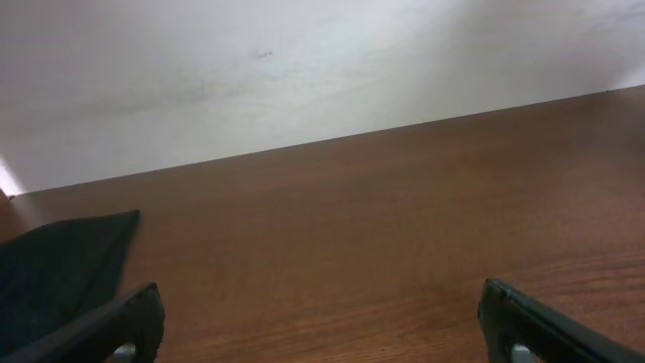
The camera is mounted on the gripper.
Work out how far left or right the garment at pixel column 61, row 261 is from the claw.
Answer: 31.1 cm to the left
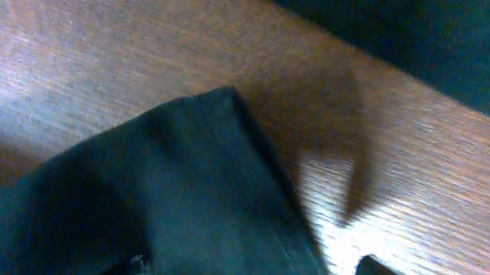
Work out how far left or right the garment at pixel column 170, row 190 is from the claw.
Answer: 2.8 cm to the left
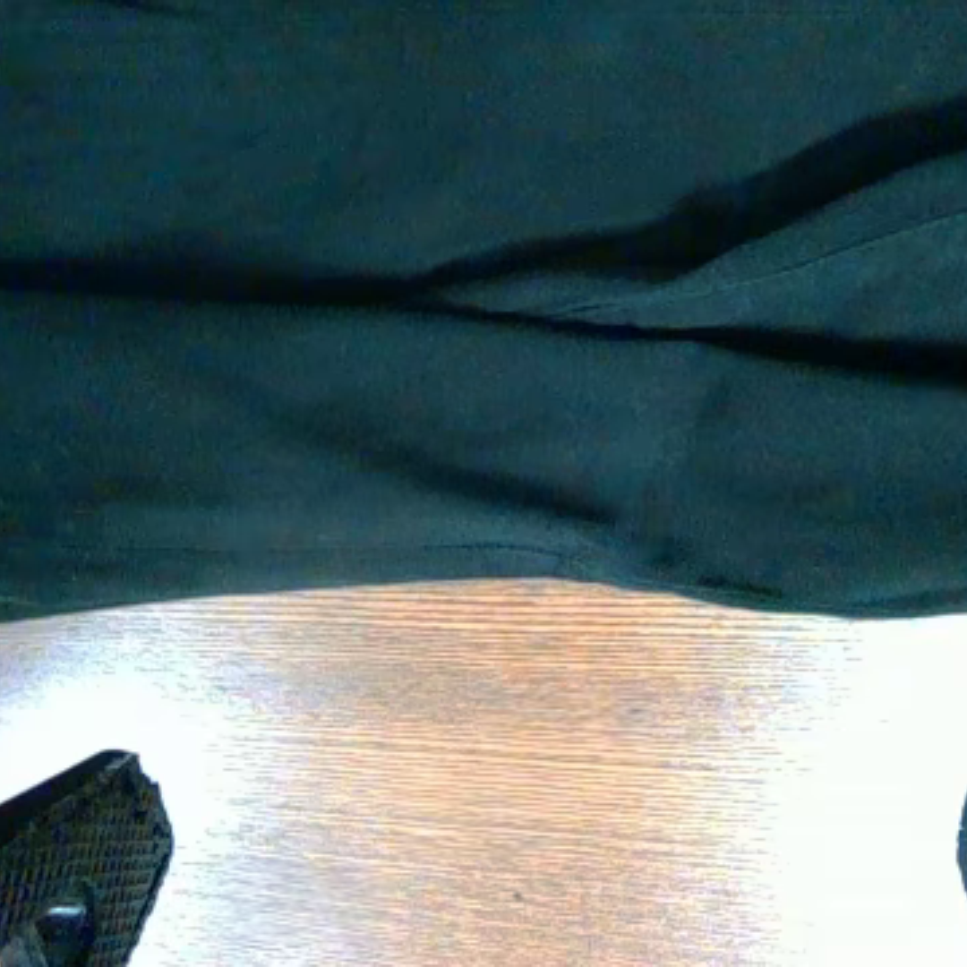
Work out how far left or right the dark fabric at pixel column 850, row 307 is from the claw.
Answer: 7.2 cm to the right
